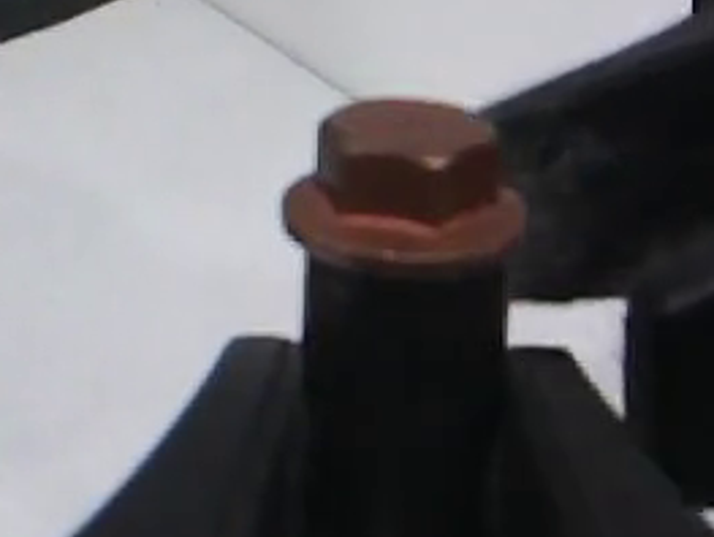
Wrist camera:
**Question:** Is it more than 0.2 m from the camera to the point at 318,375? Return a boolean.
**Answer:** false

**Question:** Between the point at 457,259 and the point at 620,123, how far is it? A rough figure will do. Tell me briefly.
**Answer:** Close to 0.06 m.

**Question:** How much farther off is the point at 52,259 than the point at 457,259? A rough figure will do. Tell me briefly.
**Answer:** 0.45 m farther.

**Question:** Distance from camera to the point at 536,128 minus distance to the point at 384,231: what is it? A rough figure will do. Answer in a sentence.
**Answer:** It's 0.05 m farther away.

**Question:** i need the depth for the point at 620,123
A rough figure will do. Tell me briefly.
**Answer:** 0.16 m, roughly.

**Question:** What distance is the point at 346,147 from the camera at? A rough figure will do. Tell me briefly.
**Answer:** Looks like 0.11 m.

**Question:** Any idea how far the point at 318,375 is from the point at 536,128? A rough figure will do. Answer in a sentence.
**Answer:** It's about 0.05 m.

